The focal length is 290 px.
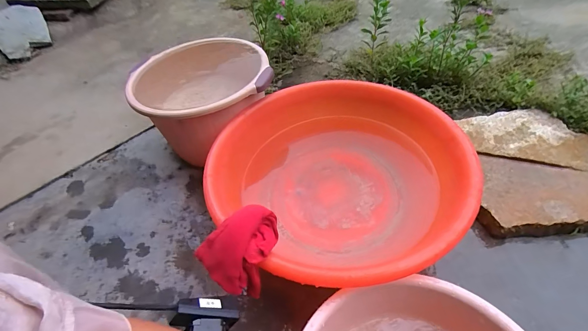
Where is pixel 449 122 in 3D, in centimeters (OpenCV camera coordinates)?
(33.5, -9.3, 62.1)

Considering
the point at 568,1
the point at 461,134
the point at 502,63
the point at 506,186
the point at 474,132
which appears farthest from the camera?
the point at 568,1

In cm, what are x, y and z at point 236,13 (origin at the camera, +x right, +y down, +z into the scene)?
(-33.5, -88.7, 168.2)

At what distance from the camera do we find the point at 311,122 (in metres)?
0.808

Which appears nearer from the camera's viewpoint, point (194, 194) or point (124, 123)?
point (194, 194)

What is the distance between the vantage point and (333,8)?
58.42 inches

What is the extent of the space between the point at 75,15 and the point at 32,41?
29.8 cm

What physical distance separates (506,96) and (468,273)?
0.628 metres

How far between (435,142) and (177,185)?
0.669 m

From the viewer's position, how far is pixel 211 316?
307 mm

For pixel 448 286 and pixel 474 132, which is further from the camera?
pixel 474 132

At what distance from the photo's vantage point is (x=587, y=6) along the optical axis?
1393 millimetres

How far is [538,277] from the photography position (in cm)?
56.6

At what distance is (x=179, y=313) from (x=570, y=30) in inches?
72.21

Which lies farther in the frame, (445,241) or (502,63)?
(502,63)

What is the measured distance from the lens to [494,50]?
1.115m

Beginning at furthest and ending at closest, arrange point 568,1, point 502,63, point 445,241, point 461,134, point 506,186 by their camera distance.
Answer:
1. point 568,1
2. point 502,63
3. point 506,186
4. point 461,134
5. point 445,241

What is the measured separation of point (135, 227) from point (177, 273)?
0.184 m

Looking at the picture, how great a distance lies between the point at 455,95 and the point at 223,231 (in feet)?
2.844

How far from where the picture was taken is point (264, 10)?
3.949 ft

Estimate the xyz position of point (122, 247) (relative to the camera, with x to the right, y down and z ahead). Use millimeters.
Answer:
(-409, 195, 687)

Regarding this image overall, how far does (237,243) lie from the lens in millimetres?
436

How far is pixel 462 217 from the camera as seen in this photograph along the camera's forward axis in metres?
0.452
